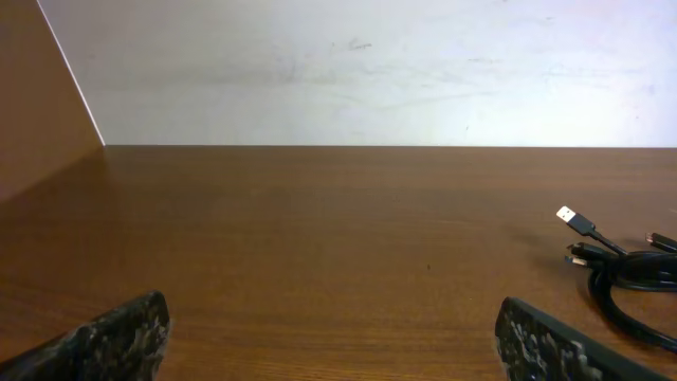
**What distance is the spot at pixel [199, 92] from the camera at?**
roughly 60.8 cm

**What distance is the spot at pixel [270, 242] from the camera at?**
roughly 39.3 cm

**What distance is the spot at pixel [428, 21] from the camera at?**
roughly 51.4 cm

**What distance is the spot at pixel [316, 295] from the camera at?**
roughly 32.3 cm

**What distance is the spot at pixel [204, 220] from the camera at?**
roughly 43.7 cm

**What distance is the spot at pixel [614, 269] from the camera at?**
roughly 30.6 cm

